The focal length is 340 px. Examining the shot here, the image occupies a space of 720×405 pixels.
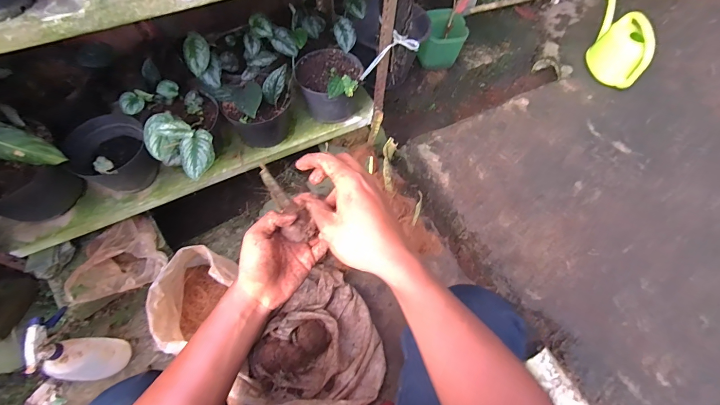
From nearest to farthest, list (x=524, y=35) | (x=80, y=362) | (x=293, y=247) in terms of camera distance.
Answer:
(x=293, y=247), (x=80, y=362), (x=524, y=35)

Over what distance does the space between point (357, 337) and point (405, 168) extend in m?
0.635

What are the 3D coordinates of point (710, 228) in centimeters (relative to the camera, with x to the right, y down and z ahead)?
(106.1, 7.7, 102.1)

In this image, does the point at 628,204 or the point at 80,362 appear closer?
the point at 80,362

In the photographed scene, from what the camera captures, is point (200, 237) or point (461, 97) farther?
point (461, 97)

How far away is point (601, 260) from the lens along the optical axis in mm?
988

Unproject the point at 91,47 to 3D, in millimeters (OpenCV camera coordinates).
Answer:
(-633, -365, 794)

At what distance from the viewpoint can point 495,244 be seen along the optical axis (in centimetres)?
101.9

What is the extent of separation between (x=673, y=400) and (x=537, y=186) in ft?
2.095

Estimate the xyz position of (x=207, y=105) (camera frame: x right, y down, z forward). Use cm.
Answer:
(-37.9, -24.0, 83.5)

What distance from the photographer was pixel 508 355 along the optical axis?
33.4cm

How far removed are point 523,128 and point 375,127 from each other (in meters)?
0.612

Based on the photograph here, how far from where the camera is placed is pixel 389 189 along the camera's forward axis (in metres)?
0.936

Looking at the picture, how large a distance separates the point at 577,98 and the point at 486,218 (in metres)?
0.662

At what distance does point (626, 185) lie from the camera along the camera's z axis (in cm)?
111.5

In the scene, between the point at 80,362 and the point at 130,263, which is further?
the point at 130,263

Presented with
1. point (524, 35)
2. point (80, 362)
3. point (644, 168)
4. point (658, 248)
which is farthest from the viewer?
point (524, 35)

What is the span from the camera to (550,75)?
1.462m

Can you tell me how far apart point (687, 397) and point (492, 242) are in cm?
58.8

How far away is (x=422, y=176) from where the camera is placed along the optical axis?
1.151 meters

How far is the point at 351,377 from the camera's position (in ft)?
2.501

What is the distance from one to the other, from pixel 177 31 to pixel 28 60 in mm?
317

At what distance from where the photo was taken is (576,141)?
3.890 feet
